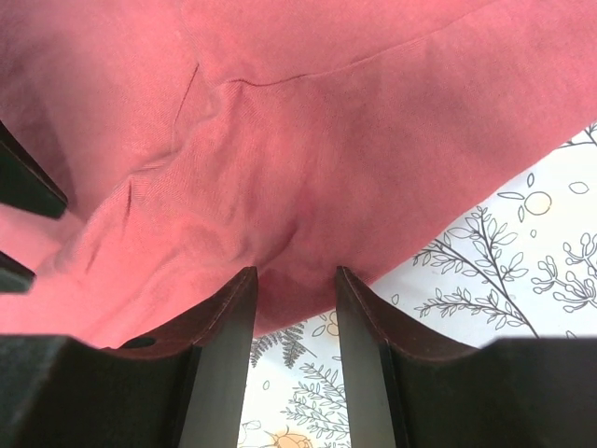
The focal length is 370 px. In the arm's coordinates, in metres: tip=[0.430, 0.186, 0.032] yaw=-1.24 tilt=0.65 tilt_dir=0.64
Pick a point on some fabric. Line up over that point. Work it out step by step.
Fabric: pixel (295, 140)
Spot straight below the gripper: (297, 272)
Gap right in the picture ≈ -0.001 m
Gap up in the picture ≈ 0.053 m
Picture right, in the arm's axes = (cos(yaw), sin(yaw)) = (cos(-1.24), sin(-1.24)) = (0.325, -0.946)
Picture up, in the arm's axes = (-sin(yaw), cos(yaw)) = (0.946, 0.325)
Move = gap right × picture right + gap up × picture up = -0.001 × (0.325, -0.946) + 0.053 × (0.946, 0.325) = (0.050, 0.018) m
New position = tip + move = (0.430, 0.186) + (0.050, 0.018) = (0.480, 0.204) m
Distance to move = √(0.050² + 0.018²) = 0.053 m
Lined up before moving (within 0.02 m)? 0.053 ≥ 0.02, so no
